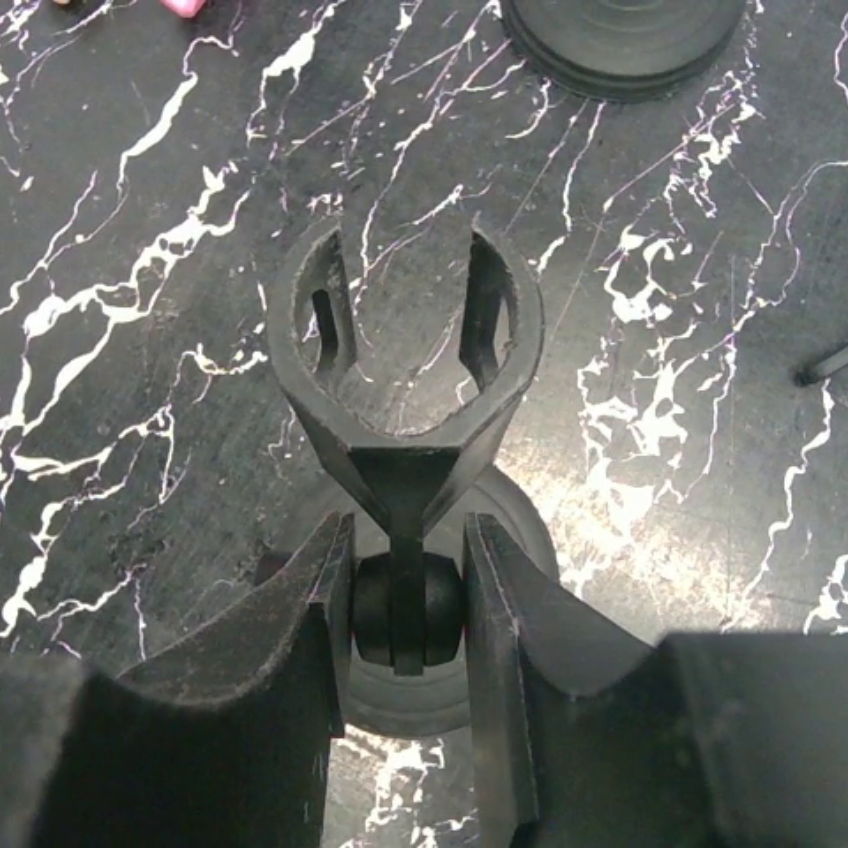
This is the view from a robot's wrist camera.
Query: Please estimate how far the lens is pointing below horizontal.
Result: 80°
